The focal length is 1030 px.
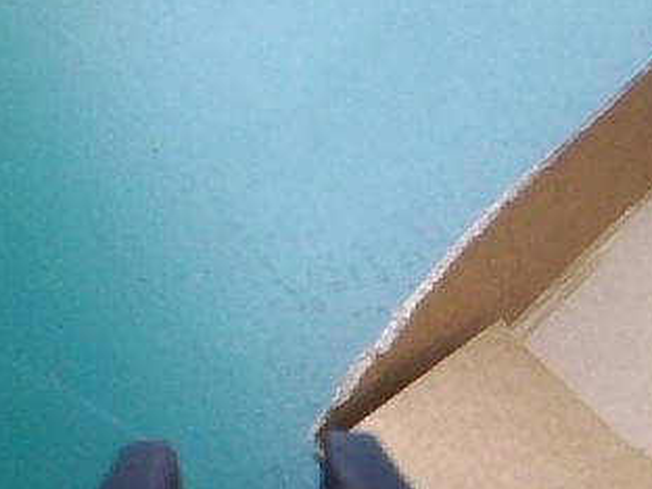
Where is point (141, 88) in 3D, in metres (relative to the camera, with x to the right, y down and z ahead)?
(-0.082, -0.069, 0.453)

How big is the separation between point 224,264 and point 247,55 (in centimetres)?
9.5

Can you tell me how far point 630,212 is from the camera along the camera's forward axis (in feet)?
1.311

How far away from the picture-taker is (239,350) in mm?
413

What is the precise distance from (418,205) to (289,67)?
0.277ft

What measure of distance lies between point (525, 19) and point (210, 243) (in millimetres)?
160

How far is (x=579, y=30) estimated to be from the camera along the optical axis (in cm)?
43.1

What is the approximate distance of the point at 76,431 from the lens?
1.357 ft

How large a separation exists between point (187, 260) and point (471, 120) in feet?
0.426

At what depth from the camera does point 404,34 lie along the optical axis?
0.442 m

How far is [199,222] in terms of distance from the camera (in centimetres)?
43.1

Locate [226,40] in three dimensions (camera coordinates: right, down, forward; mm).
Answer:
(-44, -90, 453)

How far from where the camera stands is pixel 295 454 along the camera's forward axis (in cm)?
39.9

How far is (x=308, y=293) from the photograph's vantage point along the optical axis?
0.416 metres

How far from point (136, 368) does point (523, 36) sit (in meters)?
0.209

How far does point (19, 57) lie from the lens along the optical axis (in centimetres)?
46.6

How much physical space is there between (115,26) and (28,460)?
19.6cm

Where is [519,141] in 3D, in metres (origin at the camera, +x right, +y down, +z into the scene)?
(0.077, -0.041, 0.422)
